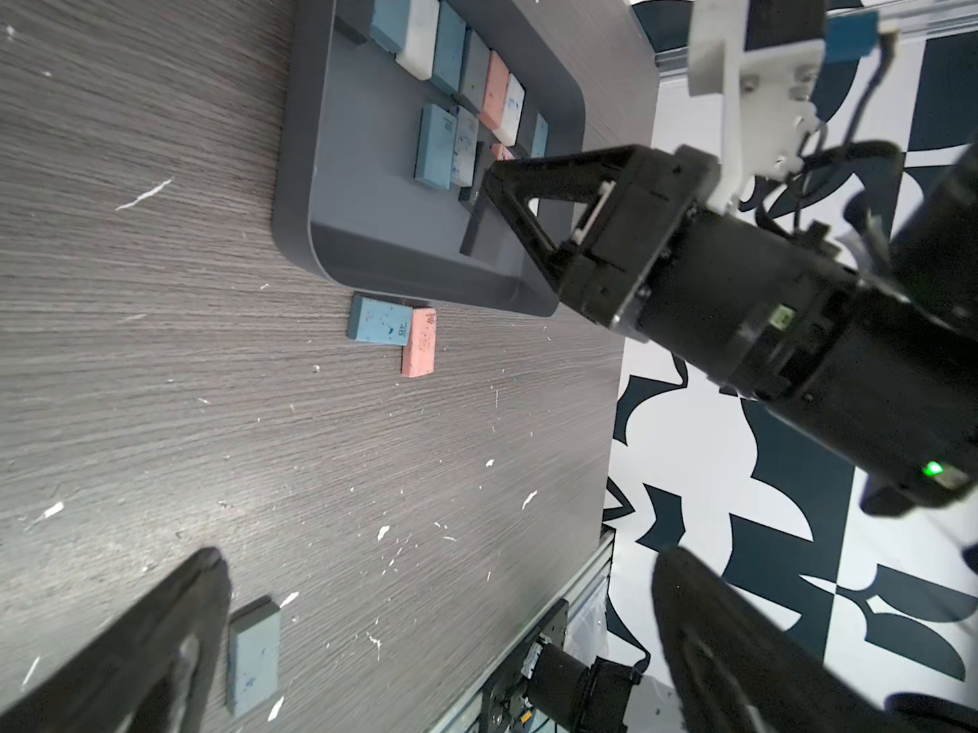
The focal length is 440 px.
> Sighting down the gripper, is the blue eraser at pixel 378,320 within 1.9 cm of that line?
No.
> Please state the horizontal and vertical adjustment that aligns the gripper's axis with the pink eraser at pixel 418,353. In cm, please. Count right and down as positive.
-0.9, 6.6
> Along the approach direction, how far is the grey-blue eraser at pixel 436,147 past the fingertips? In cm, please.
24.1
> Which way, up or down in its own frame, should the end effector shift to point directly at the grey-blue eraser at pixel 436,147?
up
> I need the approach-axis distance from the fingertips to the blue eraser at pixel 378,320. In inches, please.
7.1
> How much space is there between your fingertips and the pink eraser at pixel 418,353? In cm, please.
21.1
